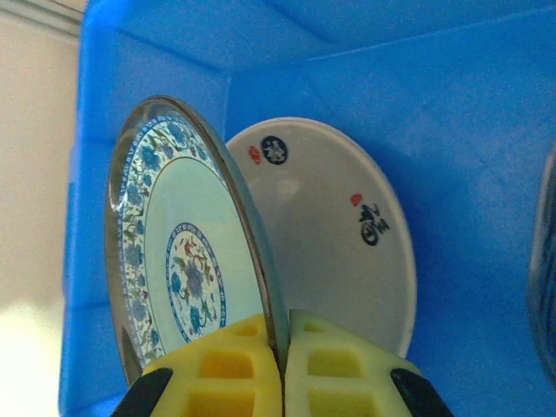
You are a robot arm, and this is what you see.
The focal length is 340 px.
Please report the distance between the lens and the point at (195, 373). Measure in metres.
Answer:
0.062m
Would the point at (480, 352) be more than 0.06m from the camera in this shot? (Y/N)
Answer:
Y
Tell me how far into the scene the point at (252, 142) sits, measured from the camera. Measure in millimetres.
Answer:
186mm
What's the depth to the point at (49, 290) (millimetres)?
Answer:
535mm
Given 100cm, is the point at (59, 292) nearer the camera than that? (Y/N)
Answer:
Y
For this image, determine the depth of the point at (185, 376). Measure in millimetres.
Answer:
61mm
